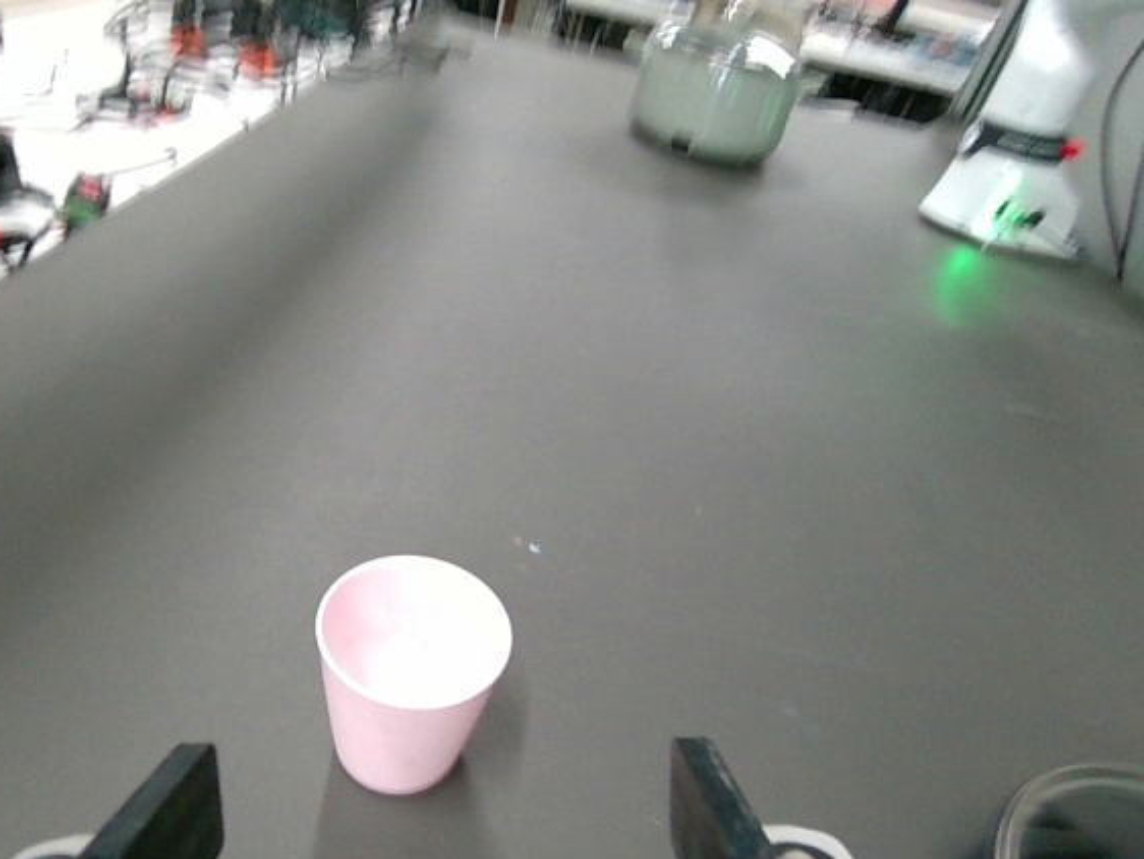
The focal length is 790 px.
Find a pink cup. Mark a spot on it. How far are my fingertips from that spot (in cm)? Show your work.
Where the fingertips would meet: at (449, 795), depth ≈ 16.4 cm
Pink cup: at (414, 632), depth ≈ 35.0 cm
Forward = object depth - fingertip depth = 35.0 - 16.4 = 18.6 cm
Right of the fingertips ≈ -2.7 cm
Down from the fingertips ≈ -0.3 cm
Total distance = √(forward² + right² + down²) = √(18.6² + (-2.7)² + (-0.3)²) = 18.8 cm
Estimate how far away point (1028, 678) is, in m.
0.459
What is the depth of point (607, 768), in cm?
36.9
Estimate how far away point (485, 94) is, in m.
1.305
